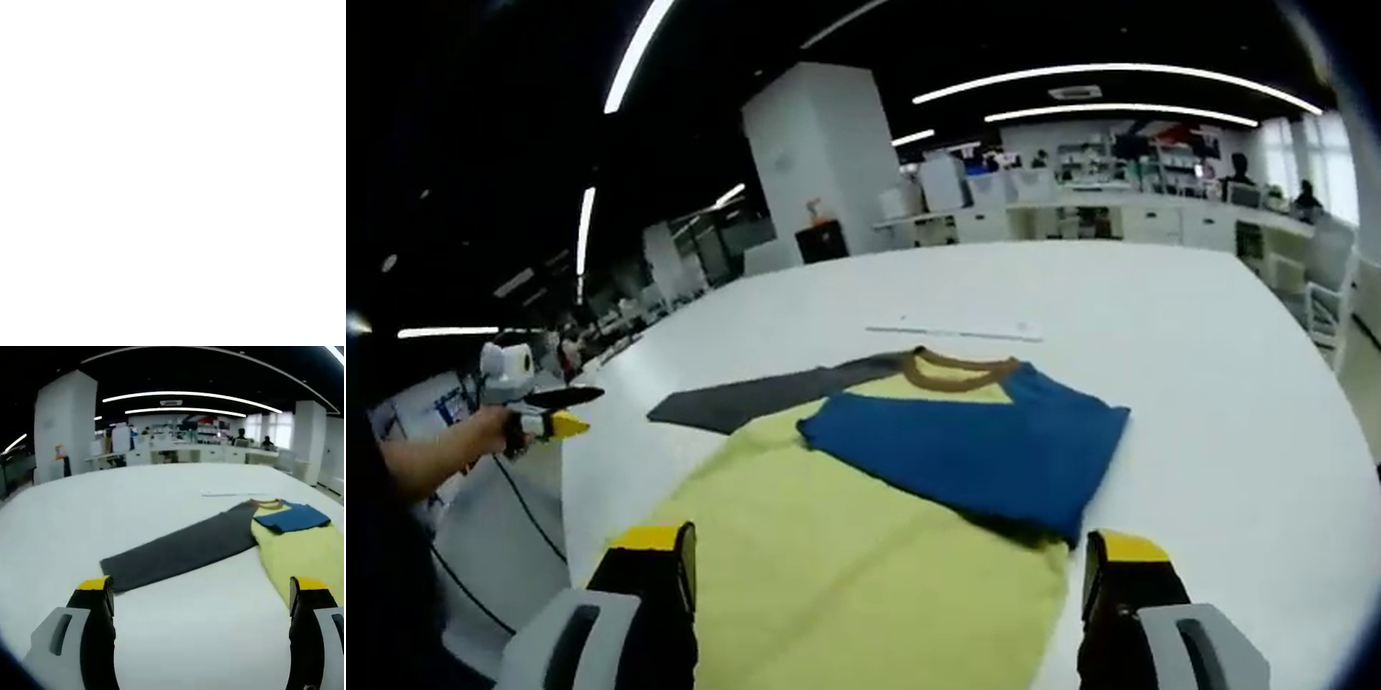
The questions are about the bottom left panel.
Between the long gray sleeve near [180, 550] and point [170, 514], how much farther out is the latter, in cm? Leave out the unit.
12.9

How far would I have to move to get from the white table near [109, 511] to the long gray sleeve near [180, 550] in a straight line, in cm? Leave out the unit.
27.5

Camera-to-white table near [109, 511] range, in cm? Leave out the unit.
44.4

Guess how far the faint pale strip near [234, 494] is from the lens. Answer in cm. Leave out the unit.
51.9

